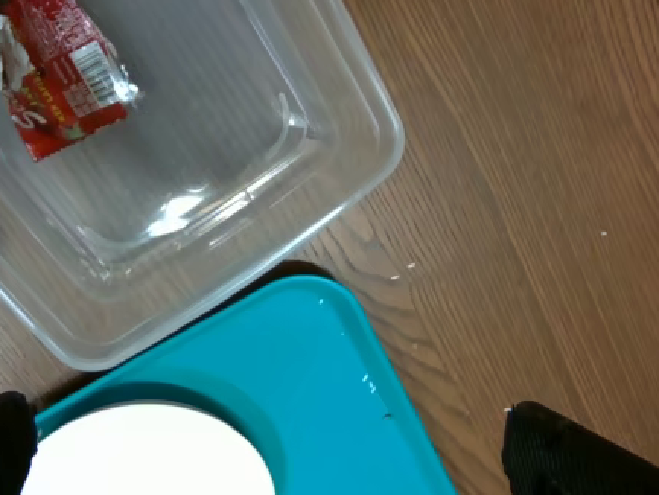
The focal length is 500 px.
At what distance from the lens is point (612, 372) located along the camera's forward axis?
455 mm

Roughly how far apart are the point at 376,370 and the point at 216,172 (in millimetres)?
188

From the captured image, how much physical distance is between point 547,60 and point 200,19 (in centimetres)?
23.9

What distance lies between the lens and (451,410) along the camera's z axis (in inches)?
16.25

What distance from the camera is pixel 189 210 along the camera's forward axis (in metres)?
0.30

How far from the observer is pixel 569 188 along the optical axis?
1.290 ft

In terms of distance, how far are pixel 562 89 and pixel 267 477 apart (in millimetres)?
349

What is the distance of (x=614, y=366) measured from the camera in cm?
45.4

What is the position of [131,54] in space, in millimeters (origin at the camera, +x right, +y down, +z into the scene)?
(-114, -112, 272)

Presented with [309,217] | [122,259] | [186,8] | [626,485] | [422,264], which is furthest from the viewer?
[422,264]

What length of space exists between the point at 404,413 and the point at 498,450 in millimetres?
107

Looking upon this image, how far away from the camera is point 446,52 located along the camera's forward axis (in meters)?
0.34

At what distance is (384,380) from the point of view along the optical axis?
37.9 cm

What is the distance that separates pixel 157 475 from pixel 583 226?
369 mm

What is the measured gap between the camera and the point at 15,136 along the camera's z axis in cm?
26.1

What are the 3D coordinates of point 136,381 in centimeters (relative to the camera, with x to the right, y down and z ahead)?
(-13.1, 9.1, 32.1)

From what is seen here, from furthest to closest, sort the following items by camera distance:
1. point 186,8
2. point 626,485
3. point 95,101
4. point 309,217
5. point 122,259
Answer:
point 309,217 → point 122,259 → point 186,8 → point 95,101 → point 626,485

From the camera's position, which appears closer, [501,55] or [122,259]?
[122,259]

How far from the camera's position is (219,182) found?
0.31 m

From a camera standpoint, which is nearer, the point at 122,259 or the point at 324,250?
the point at 122,259

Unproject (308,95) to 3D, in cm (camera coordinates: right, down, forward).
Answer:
(-1.4, -9.6, 31.1)

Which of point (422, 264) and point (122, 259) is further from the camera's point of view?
point (422, 264)

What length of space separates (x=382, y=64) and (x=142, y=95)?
15.3cm
